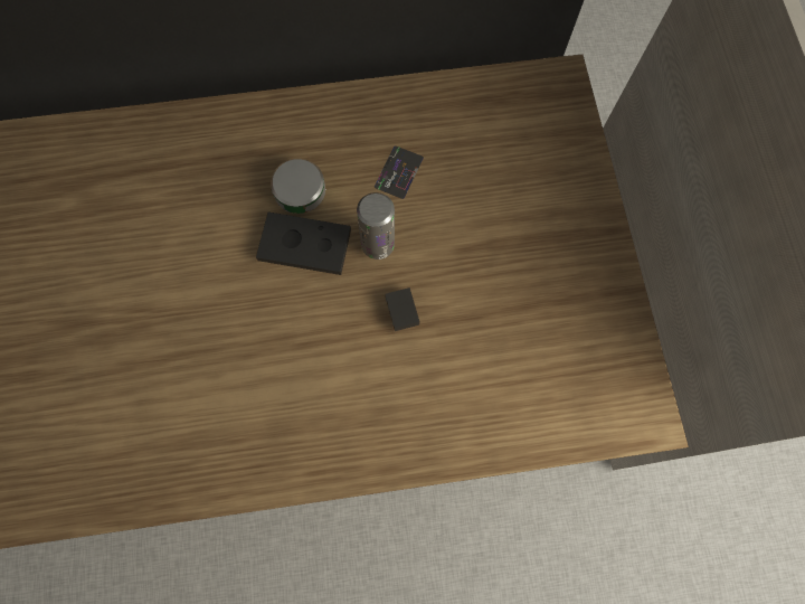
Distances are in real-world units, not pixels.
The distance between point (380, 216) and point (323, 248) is 155 mm.
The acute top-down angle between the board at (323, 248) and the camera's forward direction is 82 deg.
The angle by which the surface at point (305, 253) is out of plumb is 90 deg.
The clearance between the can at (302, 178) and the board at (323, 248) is 10 mm.
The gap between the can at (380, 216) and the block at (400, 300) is 62 mm.
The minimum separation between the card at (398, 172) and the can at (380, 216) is 63 mm.
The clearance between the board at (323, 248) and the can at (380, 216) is 21 mm.
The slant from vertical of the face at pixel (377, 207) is 90 deg.
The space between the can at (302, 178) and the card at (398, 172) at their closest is 80 mm.
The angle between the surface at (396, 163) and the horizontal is 0 deg.
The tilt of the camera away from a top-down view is 18 deg.
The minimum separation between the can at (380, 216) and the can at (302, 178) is 91 mm.
